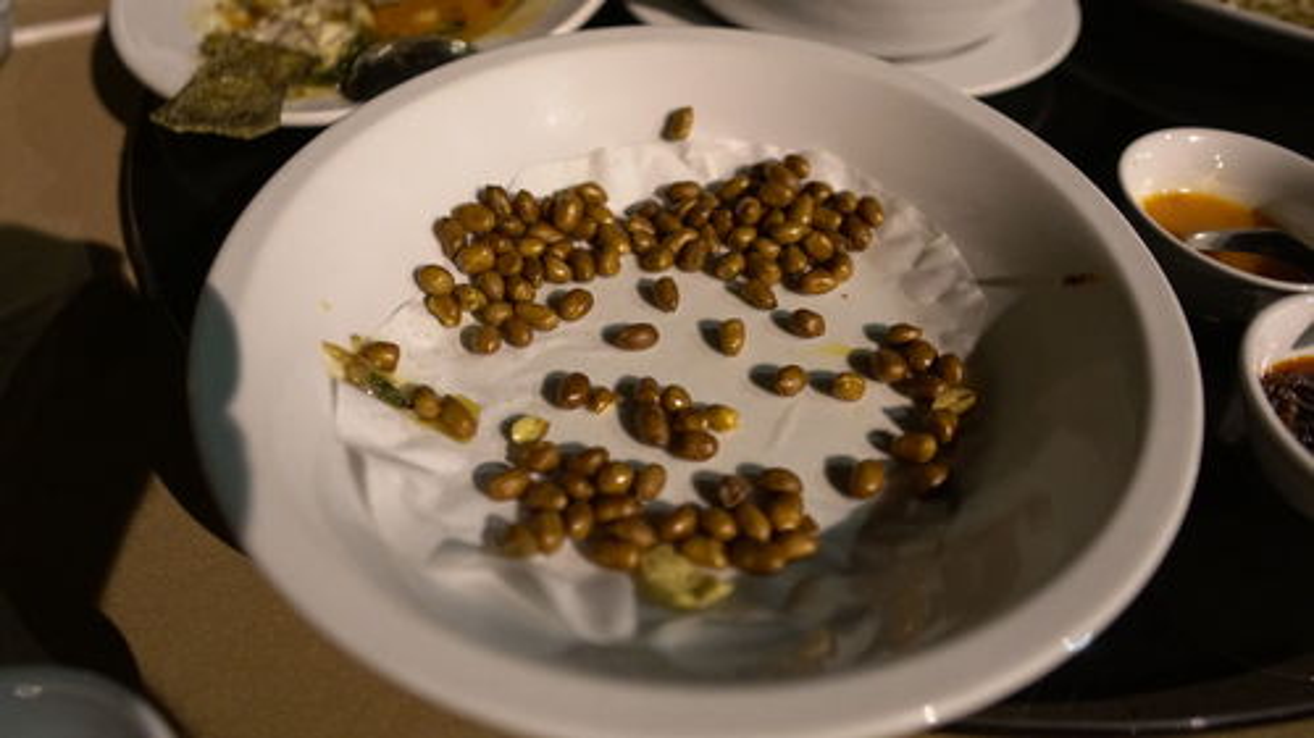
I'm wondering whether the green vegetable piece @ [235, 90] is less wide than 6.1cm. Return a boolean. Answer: True
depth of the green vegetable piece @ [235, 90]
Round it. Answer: 51cm.
